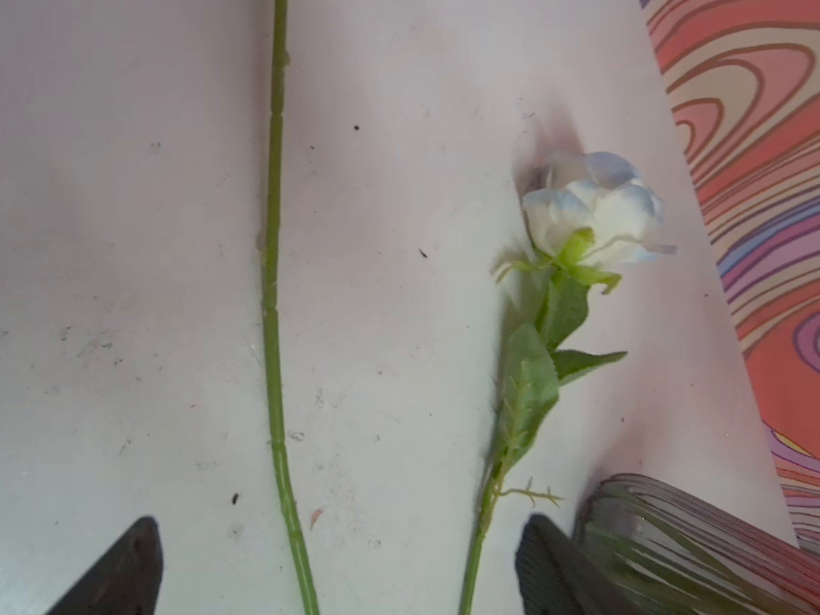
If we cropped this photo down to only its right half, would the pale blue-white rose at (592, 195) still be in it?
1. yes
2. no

1

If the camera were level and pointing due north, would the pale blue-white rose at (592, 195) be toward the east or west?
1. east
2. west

1

